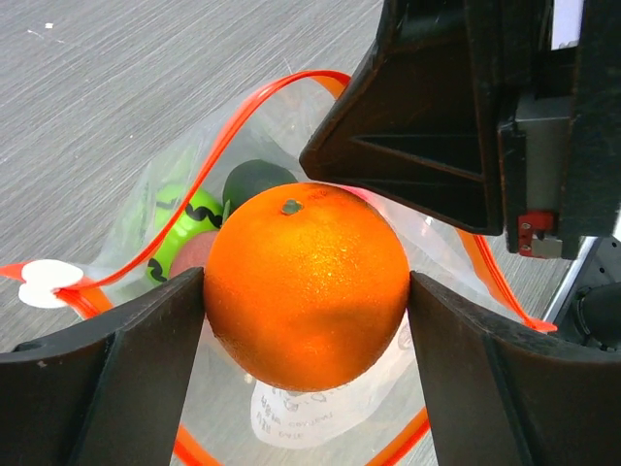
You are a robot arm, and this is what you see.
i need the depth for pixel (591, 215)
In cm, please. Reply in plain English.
It's 7.9 centimetres away.
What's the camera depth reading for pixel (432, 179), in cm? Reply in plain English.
About 12.7 centimetres from the camera.
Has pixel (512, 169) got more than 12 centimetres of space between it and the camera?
no
